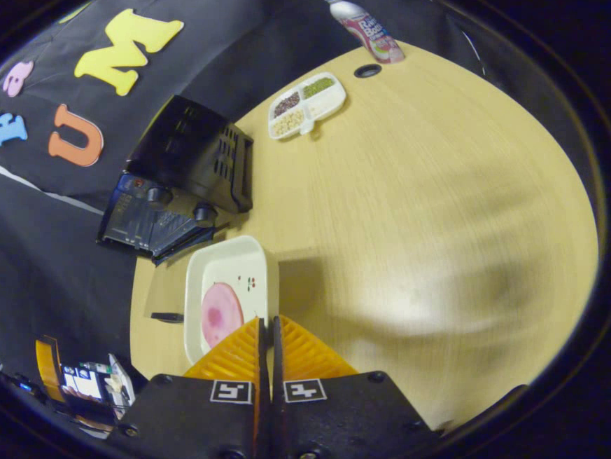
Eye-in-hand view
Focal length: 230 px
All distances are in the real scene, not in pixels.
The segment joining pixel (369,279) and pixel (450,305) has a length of 3.1 inches.
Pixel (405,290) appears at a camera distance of 6.7 inches.
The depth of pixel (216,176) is 11.8 inches.
